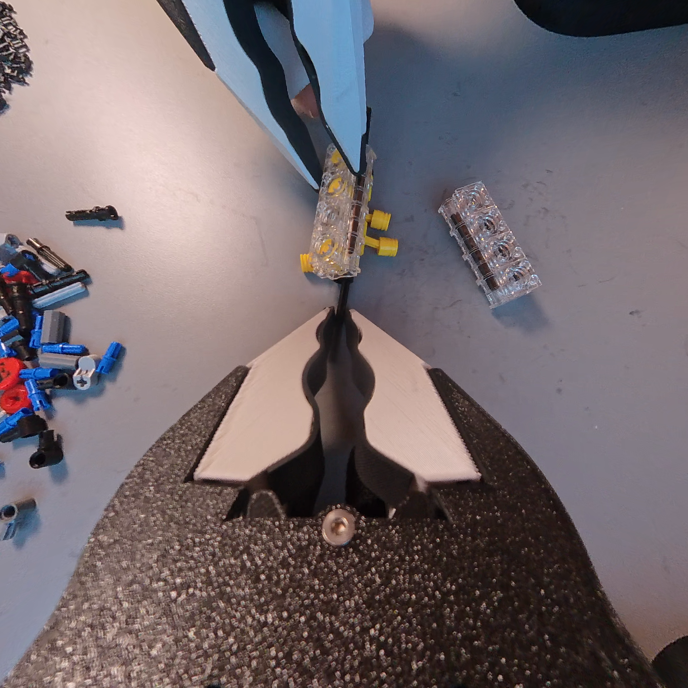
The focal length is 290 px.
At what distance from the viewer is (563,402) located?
152 mm

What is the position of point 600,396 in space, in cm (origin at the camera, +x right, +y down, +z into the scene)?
(13.7, 2.8, 15.4)

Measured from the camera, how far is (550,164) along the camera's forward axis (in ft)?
0.602

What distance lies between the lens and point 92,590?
47 mm

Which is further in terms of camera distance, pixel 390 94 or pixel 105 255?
pixel 390 94

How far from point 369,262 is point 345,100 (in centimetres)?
7.1

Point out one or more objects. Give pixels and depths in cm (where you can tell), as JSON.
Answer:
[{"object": "clear engine block", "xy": [340, 219]}, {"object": "grey desk", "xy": [558, 372], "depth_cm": 15.5}, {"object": "thin black axle", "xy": [342, 296], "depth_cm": 15.2}]

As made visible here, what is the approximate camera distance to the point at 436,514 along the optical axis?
6.1 cm

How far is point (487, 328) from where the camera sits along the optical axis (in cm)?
15.9

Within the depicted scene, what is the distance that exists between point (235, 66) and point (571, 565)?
0.636ft

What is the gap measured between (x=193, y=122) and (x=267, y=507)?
0.217 meters

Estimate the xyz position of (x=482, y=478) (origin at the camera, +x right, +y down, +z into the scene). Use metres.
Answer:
(0.031, 0.030, 0.064)

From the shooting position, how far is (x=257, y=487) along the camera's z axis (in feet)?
0.207

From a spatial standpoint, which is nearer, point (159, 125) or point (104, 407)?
point (104, 407)

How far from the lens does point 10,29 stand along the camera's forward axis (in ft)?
0.585

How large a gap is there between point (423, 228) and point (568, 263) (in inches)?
3.44

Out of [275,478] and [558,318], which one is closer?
[275,478]

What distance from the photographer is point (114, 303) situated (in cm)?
14.9
